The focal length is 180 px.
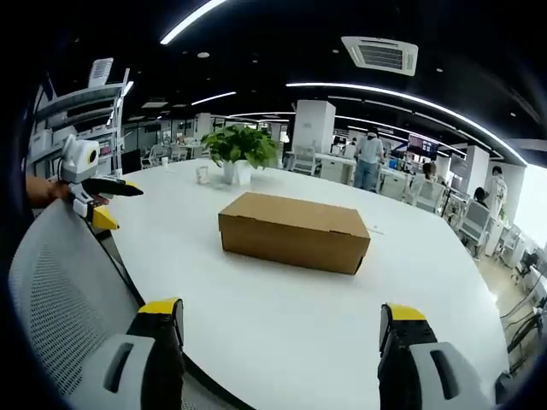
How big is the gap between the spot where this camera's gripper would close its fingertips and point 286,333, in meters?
0.138

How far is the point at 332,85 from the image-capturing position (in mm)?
3216

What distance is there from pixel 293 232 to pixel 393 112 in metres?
6.444

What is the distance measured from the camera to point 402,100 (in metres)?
3.283

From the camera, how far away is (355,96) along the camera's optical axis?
4.081m

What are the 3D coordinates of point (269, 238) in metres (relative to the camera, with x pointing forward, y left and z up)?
(0.348, 0.024, -0.035)

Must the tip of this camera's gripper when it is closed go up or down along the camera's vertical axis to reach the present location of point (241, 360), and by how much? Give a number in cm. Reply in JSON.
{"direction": "down", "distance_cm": 11.9}

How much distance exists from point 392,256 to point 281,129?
613.8cm

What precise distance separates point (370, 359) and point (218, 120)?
7.053 m

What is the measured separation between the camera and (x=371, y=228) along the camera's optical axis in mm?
557

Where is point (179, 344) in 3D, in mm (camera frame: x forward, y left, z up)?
(62, 49, -60)

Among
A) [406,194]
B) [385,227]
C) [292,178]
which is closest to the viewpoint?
[385,227]

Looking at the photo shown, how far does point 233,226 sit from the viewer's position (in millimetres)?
353

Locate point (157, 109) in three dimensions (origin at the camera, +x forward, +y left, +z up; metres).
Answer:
(4.343, 4.395, 3.927)

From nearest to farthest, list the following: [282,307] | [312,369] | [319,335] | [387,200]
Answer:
1. [312,369]
2. [319,335]
3. [282,307]
4. [387,200]

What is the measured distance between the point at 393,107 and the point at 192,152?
6044mm

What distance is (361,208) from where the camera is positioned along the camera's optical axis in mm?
730

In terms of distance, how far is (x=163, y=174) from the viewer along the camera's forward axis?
1045mm

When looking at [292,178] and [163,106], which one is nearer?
[292,178]

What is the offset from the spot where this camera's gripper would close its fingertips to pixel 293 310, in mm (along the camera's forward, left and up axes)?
(130, -7, -86)

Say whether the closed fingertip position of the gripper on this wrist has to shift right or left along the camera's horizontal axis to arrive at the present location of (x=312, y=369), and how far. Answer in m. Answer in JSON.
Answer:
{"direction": "right", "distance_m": 0.027}

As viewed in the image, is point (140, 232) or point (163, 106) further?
point (163, 106)

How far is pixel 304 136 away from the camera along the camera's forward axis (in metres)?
5.251

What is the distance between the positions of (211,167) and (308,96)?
196.91 inches

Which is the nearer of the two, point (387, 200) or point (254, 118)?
point (387, 200)

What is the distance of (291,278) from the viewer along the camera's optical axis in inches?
12.90

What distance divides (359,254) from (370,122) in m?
6.688
